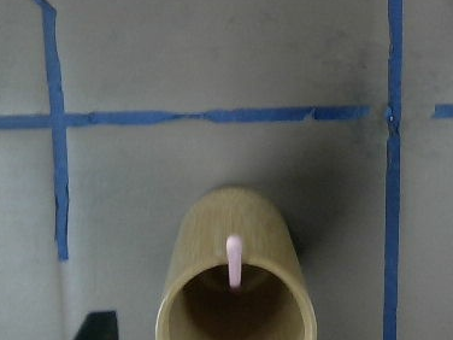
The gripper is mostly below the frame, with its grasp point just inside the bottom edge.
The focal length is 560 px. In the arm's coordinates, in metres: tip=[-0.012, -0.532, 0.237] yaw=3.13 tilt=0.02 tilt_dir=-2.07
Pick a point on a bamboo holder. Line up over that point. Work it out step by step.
Bamboo holder: pixel (230, 222)
Where the gripper would land: (259, 177)
Error right in the image ≈ -0.019 m
Error up in the image ≈ -0.012 m
Image right, in the arm's axes = (cos(yaw), sin(yaw)) = (cos(3.13), sin(3.13)) = (-1.000, 0.012)
Image up, in the arm's axes = (-sin(yaw), cos(yaw)) = (-0.012, -1.000)
Move = error right × image right + error up × image up = -0.019 × (-1.000, 0.012) + (-0.012) × (-0.012, -1.000) = (0.019, 0.012) m
Target = tip + move = (-0.012, -0.532) + (0.019, 0.012) = (0.007, -0.520) m
Length of the move = √(0.019² + 0.012²) = 0.022 m
Lined up before moving (within 0.02 m)? 0.022 ≥ 0.02, so no
